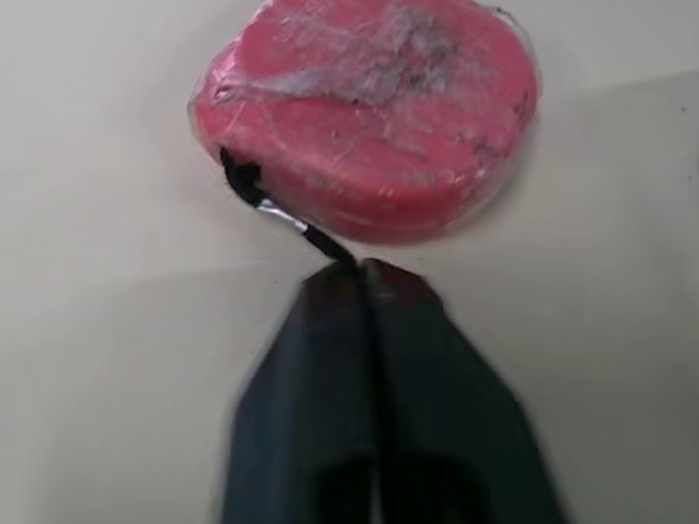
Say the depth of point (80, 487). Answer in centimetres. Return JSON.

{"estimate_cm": 8.3}

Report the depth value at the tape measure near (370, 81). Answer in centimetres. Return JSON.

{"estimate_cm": 10.1}

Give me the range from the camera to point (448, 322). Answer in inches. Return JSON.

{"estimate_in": 3.1}

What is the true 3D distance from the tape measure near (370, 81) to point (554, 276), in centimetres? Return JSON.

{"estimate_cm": 4.7}

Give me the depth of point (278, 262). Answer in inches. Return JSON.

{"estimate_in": 4.0}

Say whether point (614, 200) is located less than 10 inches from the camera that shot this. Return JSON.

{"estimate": true}

